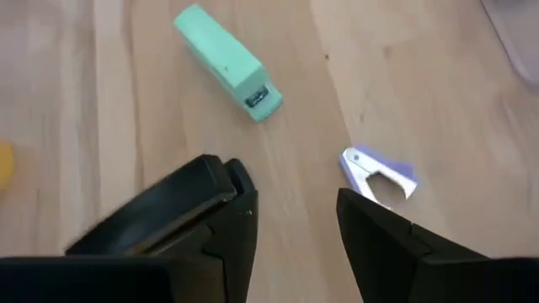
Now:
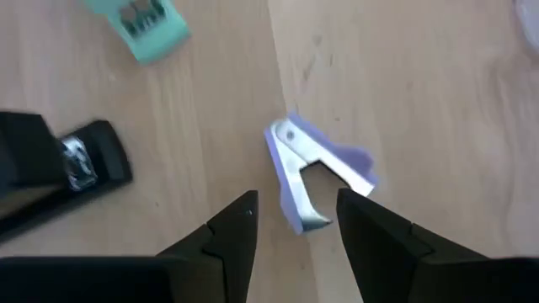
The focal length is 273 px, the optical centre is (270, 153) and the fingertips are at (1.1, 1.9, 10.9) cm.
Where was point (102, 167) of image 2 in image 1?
[239, 186]
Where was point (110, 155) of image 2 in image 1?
[243, 178]
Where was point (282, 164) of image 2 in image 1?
[353, 176]
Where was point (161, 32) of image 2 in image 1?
[267, 102]
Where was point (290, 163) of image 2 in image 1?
[358, 175]
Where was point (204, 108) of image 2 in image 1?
[297, 145]
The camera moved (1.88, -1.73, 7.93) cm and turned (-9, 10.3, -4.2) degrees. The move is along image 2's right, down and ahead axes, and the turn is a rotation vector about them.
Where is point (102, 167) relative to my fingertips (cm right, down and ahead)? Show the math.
Same point in image 1: (239, 186)
Lens distortion: small
Corrected for the turn = (239, 186) rotated by (9, -10.3, 4.2) degrees = (187, 139)
Shift in x = 187 - 102 = 85 px
Pixels from centre = 187 - 270 = -83 px
Depth = (focal length * move right - pixels from centre * move ahead) / shift = (273 * 1.88 - (-83) * 7.93) / 85 = (513.24 - (-658.19)) / 85 = 1171.43 / 85 = 13.8 cm
Right of the camera = (x - centre x) * depth / focal length = (102 - 270) * 13.8 / 273 = -8.5 cm
Down from the camera = (y - centre y) * depth / focal length = (167 - 153) * 13.8 / 273 = 0.7 cm
Offset = (right, down, depth) - fingertips = (-8.5, 0.7, 13.8) - (1.1, 1.9, 10.9) = (-9.6, -1.2, 2.9) cm
Between the fingers? no
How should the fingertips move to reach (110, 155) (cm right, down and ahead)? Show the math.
Same point in image 1: (243, 178)
Lens distortion: small
Corrected for the turn = (243, 178) rotated by (9, -10.3, 4.2) degrees = (192, 131)
Shift in x = 192 - 110 = 82 px
Pixels from centre = 192 - 270 = -78 px
Depth = (focal length * move right - pixels from centre * move ahead) / shift = (273 * 1.88 - (-78) * 7.93) / 82 = (513.24 - (-618.54)) / 82 = 1131.78 / 82 = 13.8 cm
Right of the camera = (x - centre x) * depth / focal length = (110 - 270) * 13.8 / 273 = -8.1 cm
Down from the camera = (y - centre y) * depth / focal length = (155 - 153) * 13.8 / 273 = 0.1 cm
Offset = (right, down, depth) - fingertips = (-8.1, 0.1, 13.8) - (1.1, 1.9, 10.9) = (-9.2, -1.8, 2.9) cm
Between the fingers? no
